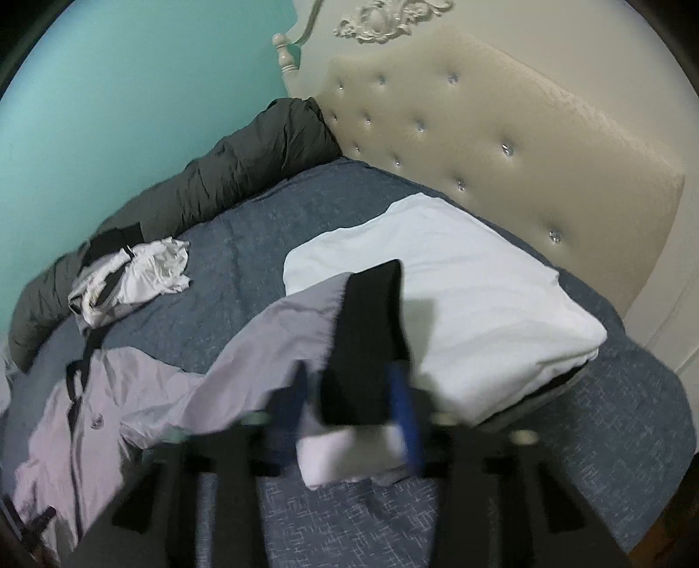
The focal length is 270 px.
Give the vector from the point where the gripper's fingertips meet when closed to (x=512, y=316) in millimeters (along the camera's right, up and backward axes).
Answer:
(107, 26, -25)

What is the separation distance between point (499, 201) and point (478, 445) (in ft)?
1.192

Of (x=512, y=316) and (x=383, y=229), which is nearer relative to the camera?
(x=512, y=316)

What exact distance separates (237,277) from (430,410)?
46.5cm

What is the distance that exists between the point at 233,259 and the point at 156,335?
0.226 metres

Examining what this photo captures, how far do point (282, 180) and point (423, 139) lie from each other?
45.4cm

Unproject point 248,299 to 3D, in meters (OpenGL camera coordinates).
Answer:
(-0.166, 0.000, -0.421)

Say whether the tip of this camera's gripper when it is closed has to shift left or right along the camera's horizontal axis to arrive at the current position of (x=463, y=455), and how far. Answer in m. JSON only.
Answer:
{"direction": "right", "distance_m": 0.029}

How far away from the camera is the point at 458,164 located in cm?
35.4

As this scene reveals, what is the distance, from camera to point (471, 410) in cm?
12.6

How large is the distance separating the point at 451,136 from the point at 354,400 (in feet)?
1.275

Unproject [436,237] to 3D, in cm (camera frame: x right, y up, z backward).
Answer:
(8.1, 5.8, -23.6)

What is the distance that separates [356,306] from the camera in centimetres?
15.7

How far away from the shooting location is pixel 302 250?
13.89 inches

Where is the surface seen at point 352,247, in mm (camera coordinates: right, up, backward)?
(4, 62, -309)

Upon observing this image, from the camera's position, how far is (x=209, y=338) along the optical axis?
38.6 centimetres

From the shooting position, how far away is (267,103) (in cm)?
78.7

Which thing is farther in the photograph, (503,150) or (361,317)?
(503,150)

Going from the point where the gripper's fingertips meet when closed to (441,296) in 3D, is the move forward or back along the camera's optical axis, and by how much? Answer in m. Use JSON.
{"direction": "forward", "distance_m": 0.057}

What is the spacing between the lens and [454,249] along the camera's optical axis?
217 millimetres

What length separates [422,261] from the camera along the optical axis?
8.82 inches

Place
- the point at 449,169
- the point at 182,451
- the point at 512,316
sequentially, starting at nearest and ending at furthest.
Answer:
the point at 182,451, the point at 512,316, the point at 449,169

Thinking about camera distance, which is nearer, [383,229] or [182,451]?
[182,451]

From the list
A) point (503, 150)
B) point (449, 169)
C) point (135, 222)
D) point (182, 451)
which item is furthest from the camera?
point (135, 222)

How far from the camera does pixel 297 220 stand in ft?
1.766

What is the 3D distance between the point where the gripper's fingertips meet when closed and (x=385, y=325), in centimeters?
3.1

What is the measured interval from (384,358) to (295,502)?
187mm
